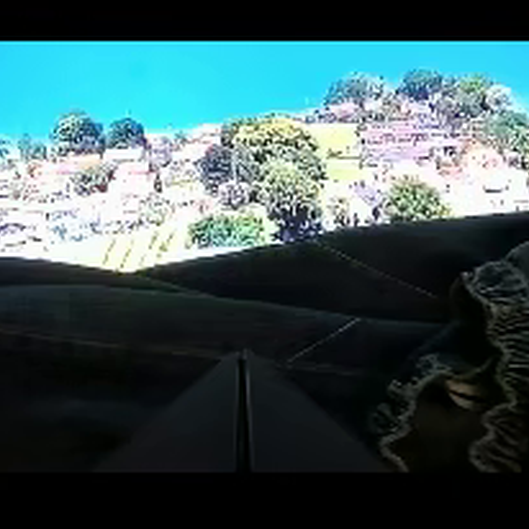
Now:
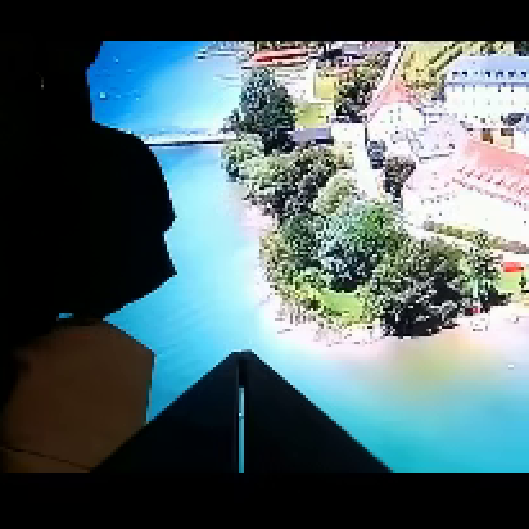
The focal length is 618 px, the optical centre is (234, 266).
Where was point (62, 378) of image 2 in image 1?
out of view
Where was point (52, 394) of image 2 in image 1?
out of view
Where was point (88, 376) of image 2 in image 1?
out of view
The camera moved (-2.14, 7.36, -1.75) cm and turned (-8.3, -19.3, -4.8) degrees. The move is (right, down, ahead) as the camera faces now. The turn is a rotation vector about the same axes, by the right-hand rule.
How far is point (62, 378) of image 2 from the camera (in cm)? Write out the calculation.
In image 1: out of view, so can't triangulate
Depth: about 45.4 cm
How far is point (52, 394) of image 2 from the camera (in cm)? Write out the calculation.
In image 1: out of view, so can't triangulate
Depth: about 45.1 cm
